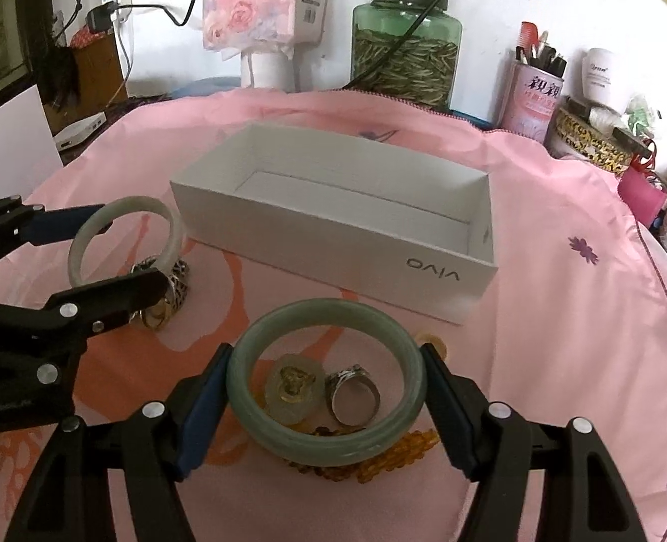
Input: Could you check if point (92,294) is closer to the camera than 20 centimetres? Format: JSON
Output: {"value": true}
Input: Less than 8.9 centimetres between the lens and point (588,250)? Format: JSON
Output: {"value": false}
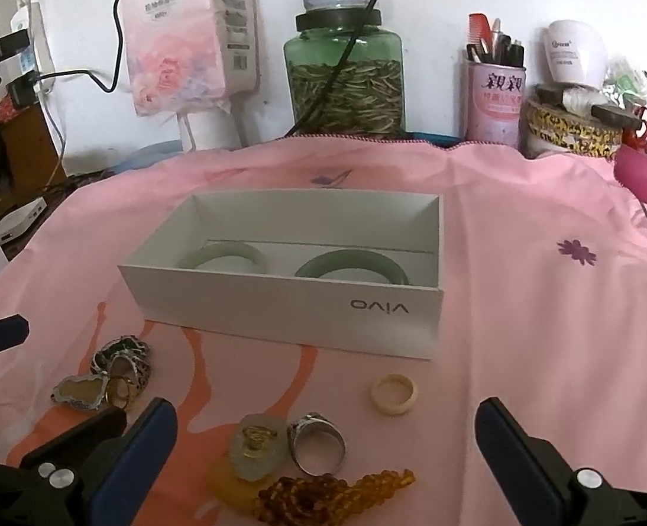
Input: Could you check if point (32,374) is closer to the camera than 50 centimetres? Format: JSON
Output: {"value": true}
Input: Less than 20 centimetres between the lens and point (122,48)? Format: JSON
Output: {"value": false}
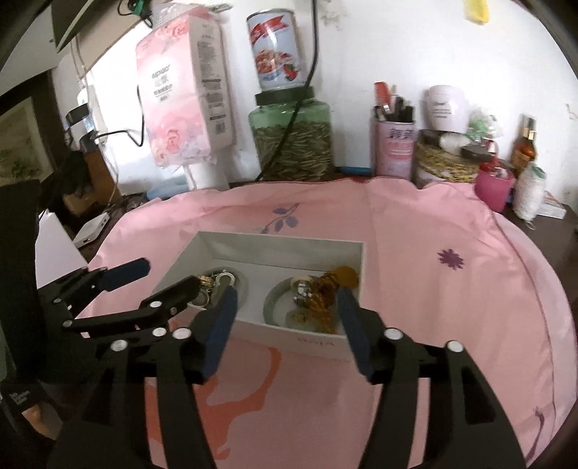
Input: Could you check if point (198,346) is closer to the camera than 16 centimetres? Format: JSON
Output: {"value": true}
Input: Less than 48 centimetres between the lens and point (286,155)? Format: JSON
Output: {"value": true}
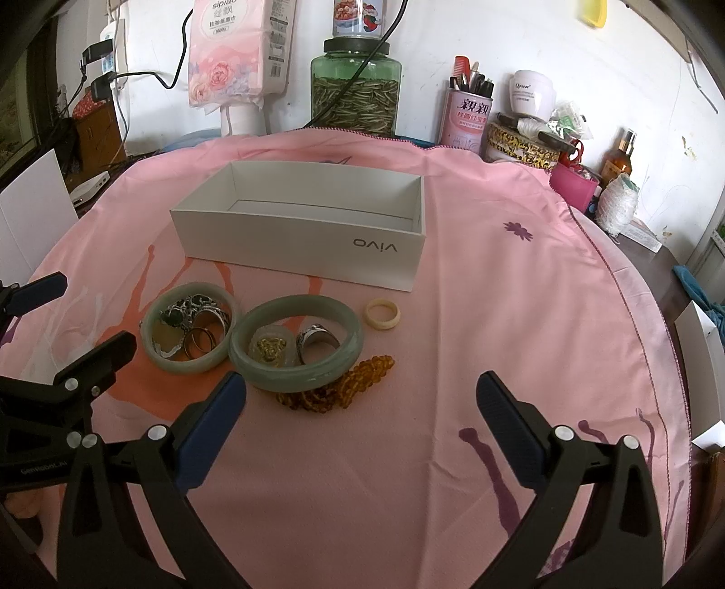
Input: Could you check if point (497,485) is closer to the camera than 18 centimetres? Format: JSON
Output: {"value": true}
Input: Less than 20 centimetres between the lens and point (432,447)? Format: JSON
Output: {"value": true}
